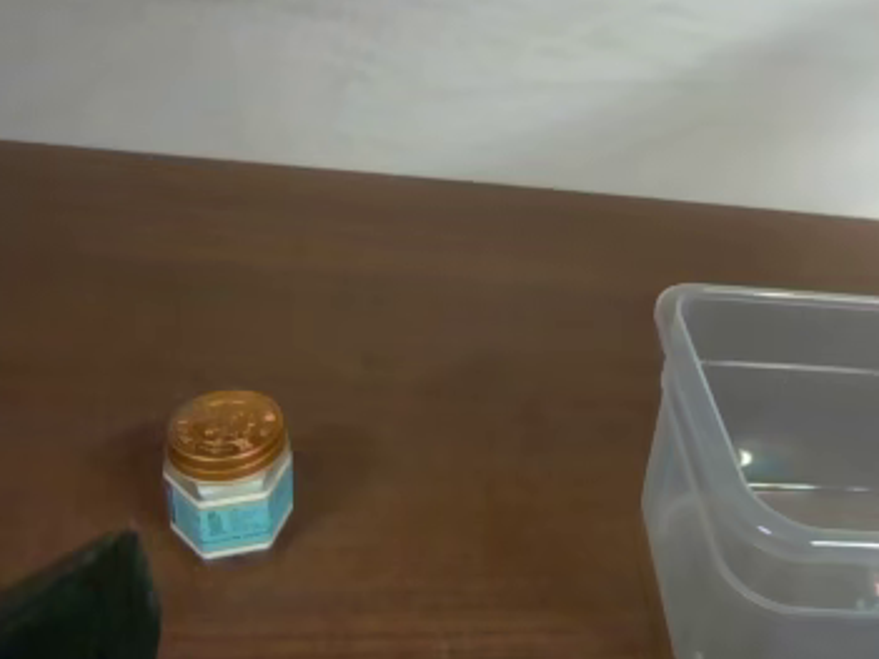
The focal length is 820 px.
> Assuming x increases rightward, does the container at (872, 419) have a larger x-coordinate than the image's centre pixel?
Yes.
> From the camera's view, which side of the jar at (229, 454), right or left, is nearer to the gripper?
Right.
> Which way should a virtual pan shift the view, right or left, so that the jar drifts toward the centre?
Left.
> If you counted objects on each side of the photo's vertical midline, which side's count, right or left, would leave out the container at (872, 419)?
Left.
